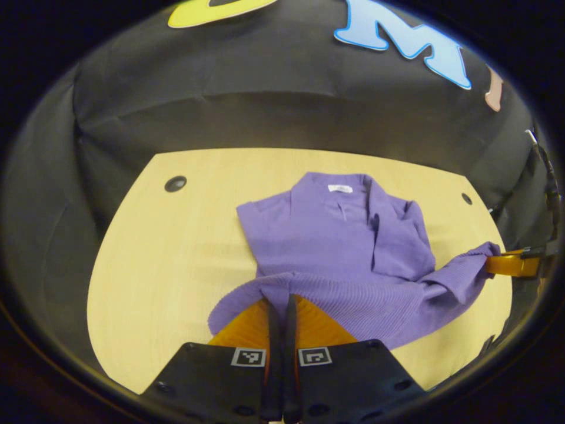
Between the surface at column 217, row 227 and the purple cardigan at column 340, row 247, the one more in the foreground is the purple cardigan at column 340, row 247.
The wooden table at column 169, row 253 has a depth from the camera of 27.5 cm.
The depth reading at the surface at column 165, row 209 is 33.9 cm.
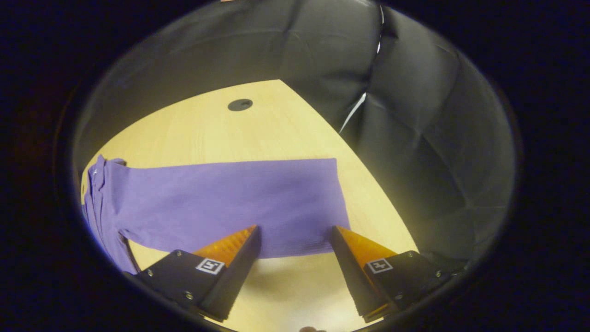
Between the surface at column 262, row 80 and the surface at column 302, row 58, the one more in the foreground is the surface at column 302, row 58.
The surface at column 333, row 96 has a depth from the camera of 47.5 cm.
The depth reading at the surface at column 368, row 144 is 50.6 cm.
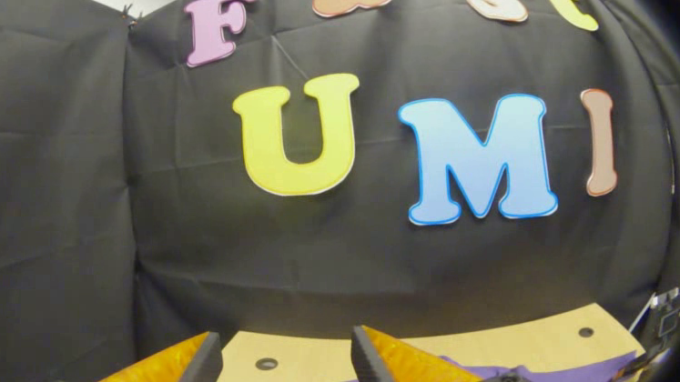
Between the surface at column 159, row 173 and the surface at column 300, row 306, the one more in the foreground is the surface at column 300, row 306.
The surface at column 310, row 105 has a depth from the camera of 74.3 cm.
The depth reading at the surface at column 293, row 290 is 72.5 cm.
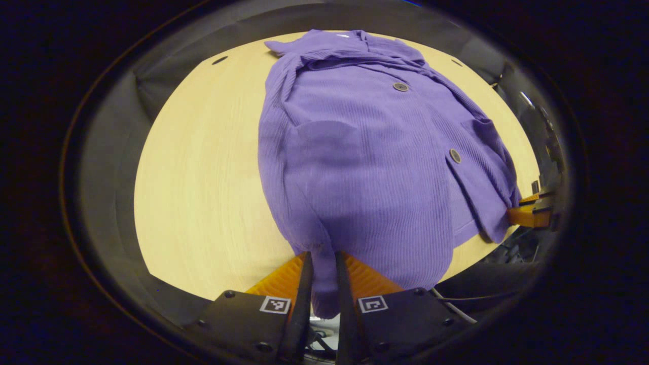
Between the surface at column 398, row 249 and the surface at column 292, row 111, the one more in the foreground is the surface at column 398, row 249.
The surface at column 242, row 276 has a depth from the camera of 13.5 cm.
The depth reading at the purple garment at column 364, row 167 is 15.0 cm.
